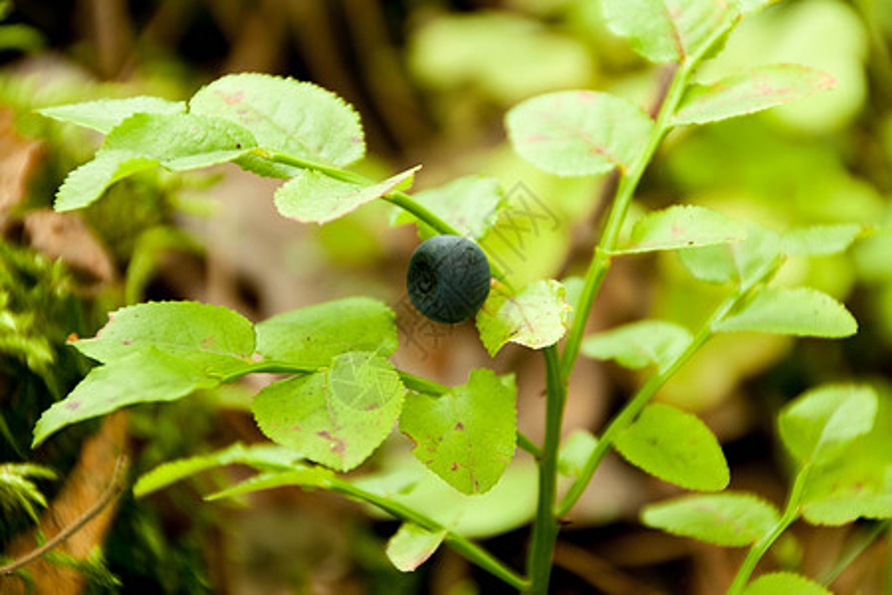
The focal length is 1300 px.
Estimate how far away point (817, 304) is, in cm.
13.1
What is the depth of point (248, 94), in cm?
11.7
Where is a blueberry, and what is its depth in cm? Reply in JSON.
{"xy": [448, 278], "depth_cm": 11.3}
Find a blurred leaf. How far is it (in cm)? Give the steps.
Pixel: (123, 389)
Endpoints: (34, 427), (195, 365)
Size in the image = sqrt((195 - 34)^2 + (427 - 365)^2) = 173 px
True size ≈ 1.4 cm
Distance = focal length * true size / size in the image = 1300 * 1.4 / 173 = 10.5 cm
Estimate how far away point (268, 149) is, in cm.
11.1
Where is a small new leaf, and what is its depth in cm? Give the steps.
Pixel: (750, 92)
Endpoints: (676, 112), (827, 74)
Size in the image = sqrt((827 - 676)^2 + (112 - 74)^2) = 156 px
True size ≈ 1.5 cm
Distance = focal length * true size / size in the image = 1300 * 1.5 / 156 = 12.5 cm
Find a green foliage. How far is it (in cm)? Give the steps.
Pixel: (714, 518)
Endpoints: (643, 514), (778, 520)
Size in the image = sqrt((778 - 643)^2 + (520 - 514)^2) = 135 px
True size ≈ 1.5 cm
Distance = focal length * true size / size in the image = 1300 * 1.5 / 135 = 14.4 cm
